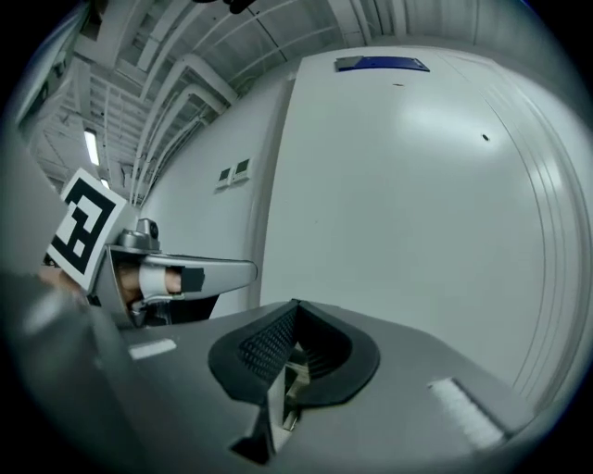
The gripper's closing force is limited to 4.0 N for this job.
How much distance lies between point [384, 164] and the spot at pixel [181, 277], point to point?
Answer: Around 278 mm, point to point.
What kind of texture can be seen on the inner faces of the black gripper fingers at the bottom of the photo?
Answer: The inner faces have a fine, bumpy grid-like texture.
Is it the case that the spot at pixel [181, 277] is closer to the camera than point [346, 263]?
Answer: yes
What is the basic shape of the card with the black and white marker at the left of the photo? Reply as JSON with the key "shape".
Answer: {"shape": "square"}
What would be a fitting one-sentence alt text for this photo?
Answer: A fisheye view past a gripper shows a large white panel, a pale wall and a ceiling with exposed ducts.
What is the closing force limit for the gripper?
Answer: 4.0 N
